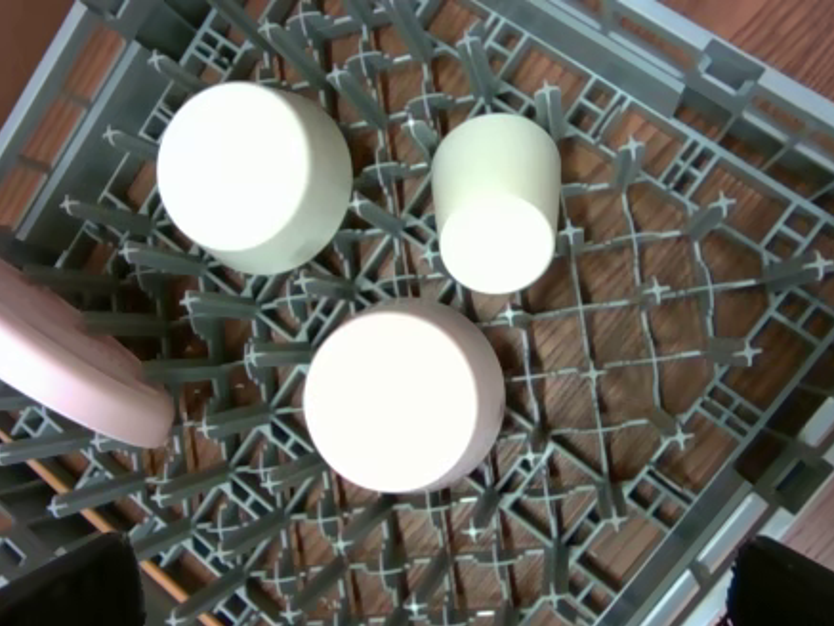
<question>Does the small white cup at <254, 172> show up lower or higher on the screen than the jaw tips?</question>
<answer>higher</answer>
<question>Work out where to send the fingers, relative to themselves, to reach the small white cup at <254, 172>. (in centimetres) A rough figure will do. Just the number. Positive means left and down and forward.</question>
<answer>10, -1, 29</answer>
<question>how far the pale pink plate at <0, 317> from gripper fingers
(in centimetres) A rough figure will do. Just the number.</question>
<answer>27</answer>
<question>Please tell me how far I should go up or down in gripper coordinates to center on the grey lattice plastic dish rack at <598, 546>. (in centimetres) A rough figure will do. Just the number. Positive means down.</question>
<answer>21</answer>
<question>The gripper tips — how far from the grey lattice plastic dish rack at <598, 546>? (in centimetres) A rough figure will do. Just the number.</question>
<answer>33</answer>
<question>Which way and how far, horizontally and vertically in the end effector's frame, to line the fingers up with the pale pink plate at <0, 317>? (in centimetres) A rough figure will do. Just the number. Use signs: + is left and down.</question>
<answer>20, 3</answer>
